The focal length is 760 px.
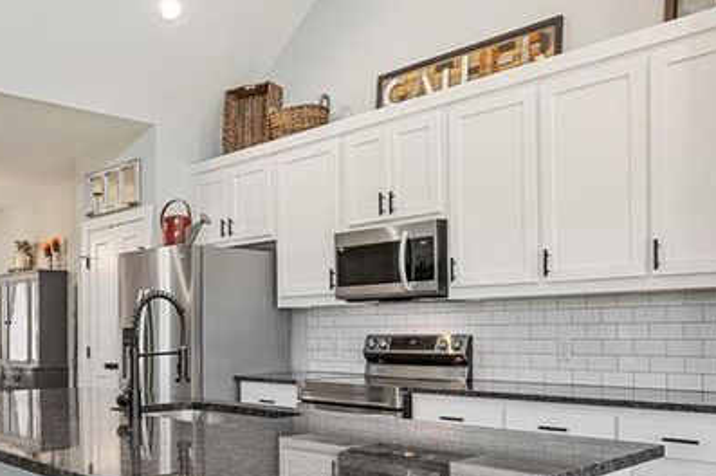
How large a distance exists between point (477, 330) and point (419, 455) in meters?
2.65

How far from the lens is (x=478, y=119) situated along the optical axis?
385cm

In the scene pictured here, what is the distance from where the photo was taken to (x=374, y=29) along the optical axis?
4936 millimetres

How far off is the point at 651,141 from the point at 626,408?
3.57ft

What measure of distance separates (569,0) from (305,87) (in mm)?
1871

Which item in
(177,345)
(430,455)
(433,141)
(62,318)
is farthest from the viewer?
(62,318)

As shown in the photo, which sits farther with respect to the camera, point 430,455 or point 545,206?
point 545,206

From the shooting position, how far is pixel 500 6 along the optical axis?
4323 mm

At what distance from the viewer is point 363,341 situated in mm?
4672

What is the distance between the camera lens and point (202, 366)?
4.50m

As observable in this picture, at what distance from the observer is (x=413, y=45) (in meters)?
4.70

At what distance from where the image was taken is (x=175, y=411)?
8.55 ft

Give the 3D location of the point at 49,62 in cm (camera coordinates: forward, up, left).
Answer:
(463, 104, 187)

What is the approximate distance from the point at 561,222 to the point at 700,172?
1.96 feet

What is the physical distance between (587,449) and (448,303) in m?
2.69

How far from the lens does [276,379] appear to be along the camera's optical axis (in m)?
4.48

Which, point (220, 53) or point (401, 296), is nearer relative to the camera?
point (401, 296)

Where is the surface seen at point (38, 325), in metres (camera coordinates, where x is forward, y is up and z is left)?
(6.65, -0.80, 2.90)

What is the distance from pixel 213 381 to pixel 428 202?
1.71 m

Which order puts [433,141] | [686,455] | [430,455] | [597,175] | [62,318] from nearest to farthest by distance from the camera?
1. [430,455]
2. [686,455]
3. [597,175]
4. [433,141]
5. [62,318]

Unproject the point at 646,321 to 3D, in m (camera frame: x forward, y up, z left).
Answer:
(3.57, -0.40, -1.30)

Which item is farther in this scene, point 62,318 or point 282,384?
point 62,318

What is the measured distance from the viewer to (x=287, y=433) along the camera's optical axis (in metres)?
1.90
